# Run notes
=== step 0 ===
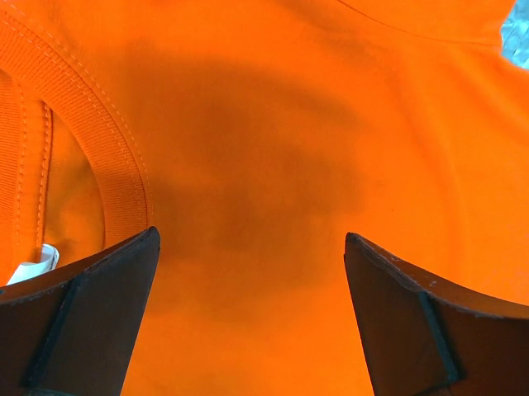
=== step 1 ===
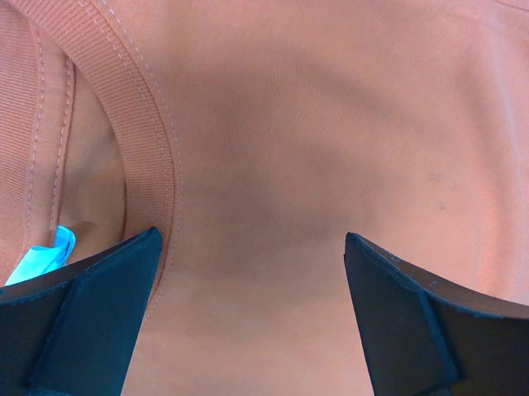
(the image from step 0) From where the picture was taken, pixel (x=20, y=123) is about 5.3 inches away.
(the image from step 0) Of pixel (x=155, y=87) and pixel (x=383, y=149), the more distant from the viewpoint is pixel (x=383, y=149).
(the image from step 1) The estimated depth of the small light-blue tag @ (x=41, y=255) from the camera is 4.8 inches.
